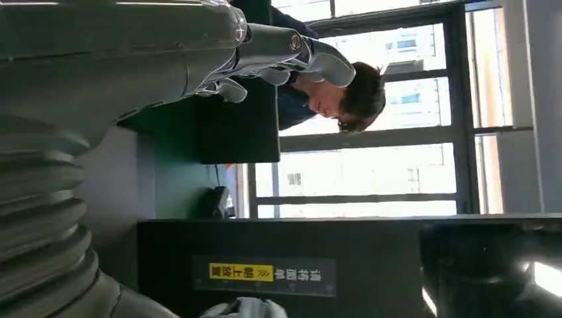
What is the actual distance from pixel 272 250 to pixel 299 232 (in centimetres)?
4.3

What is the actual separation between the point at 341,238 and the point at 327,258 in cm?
3.0

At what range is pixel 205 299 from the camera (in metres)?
0.374

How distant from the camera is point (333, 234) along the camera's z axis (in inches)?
13.95

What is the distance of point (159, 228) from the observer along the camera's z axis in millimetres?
396

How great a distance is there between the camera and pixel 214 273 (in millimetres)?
376

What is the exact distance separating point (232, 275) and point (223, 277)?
13 mm

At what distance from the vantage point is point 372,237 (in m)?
0.345

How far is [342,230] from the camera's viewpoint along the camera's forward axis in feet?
1.155

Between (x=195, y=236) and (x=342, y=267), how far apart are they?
19.8cm

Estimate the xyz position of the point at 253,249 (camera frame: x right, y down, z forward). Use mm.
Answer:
(-42, 116, 371)

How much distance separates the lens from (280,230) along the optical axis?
0.367 m

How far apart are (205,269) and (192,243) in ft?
0.129

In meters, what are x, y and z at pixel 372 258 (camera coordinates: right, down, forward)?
(0.105, 0.119, 0.344)

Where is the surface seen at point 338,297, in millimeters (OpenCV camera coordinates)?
(65, 168, 347)

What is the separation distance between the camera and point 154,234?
0.395 metres

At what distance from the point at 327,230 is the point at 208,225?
0.524ft

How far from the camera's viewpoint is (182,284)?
0.381 m
